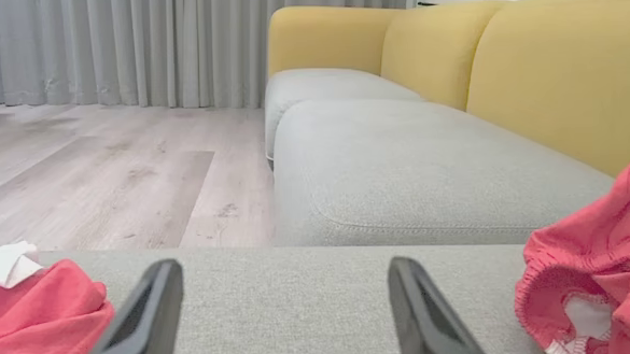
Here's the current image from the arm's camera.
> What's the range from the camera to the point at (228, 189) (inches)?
Approximately 75.3 inches.
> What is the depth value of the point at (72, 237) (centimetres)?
Approximately 143.0 centimetres.
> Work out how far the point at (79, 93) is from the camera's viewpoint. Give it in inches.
Approximately 144.5 inches.
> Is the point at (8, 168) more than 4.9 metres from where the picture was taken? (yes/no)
No.
